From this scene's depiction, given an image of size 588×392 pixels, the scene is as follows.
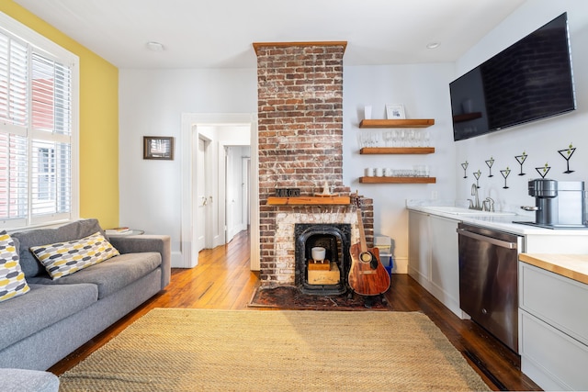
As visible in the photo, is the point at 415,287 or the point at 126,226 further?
the point at 126,226

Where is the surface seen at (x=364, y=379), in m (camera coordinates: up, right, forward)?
(-1.06, 0.41, 1.64)

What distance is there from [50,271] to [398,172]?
363cm

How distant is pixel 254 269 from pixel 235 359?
1969 mm

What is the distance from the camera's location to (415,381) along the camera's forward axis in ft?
5.32

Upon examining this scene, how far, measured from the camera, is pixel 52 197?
282 cm

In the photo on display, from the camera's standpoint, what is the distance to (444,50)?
3.36m

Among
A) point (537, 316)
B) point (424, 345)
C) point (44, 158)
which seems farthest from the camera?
point (44, 158)

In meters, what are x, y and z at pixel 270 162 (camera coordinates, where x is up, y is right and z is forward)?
(0.37, -0.26, 3.18)

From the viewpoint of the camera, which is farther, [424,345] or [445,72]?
[445,72]

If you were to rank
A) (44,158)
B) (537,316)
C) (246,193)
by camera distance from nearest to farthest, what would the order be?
(537,316) → (44,158) → (246,193)

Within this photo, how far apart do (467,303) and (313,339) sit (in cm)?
130

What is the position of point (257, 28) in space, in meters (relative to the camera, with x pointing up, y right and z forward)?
(1.68, -0.36, 2.85)

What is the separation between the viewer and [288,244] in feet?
10.3

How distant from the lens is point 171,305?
269 cm

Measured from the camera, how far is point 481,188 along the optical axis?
3152 millimetres

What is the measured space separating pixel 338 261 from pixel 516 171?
1.91 meters

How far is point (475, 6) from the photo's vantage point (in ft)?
8.27

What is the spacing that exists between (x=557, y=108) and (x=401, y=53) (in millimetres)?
1881

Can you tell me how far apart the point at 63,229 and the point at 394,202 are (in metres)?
3.58

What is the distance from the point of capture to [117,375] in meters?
1.66

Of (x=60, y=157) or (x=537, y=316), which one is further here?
(x=60, y=157)

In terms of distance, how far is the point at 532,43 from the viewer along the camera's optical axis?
2.09 metres
